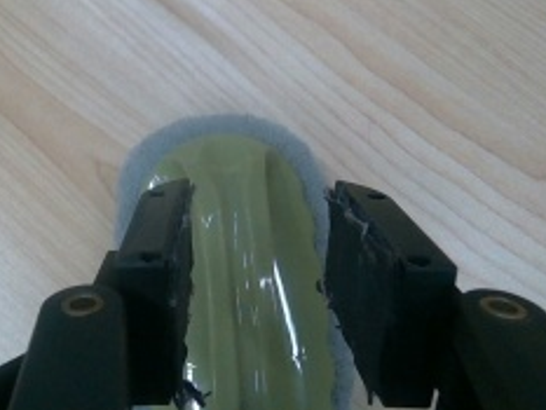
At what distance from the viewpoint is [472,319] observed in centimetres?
7.1

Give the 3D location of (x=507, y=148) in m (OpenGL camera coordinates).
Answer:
(0.099, 0.024, -0.231)

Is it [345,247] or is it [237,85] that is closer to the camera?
[345,247]

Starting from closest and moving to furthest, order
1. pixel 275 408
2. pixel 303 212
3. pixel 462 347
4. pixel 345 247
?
pixel 462 347, pixel 345 247, pixel 275 408, pixel 303 212

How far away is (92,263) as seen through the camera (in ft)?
0.625

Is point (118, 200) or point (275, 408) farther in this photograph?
point (118, 200)

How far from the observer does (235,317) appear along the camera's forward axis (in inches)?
6.17

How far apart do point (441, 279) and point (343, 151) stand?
0.146 m

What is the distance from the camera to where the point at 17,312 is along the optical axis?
18.1 centimetres

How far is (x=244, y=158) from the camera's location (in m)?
0.170

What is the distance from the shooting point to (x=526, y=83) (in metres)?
0.241

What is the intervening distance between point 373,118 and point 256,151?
0.074 metres

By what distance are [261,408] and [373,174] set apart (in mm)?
109

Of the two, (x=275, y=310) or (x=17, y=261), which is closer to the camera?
(x=275, y=310)

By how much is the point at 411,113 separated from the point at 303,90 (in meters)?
0.048

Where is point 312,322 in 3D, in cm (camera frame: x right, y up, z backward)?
(1.2, -3.8, -16.7)

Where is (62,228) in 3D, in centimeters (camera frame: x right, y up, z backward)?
(-8.3, -0.9, -19.2)

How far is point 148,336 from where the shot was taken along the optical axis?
0.076 meters

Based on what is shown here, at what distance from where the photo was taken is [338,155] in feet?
0.716

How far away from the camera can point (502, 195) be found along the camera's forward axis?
0.225 metres

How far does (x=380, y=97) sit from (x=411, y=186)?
4.1cm

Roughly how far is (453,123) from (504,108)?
2.5 cm

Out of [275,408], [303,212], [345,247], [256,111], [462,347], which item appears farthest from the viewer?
[256,111]
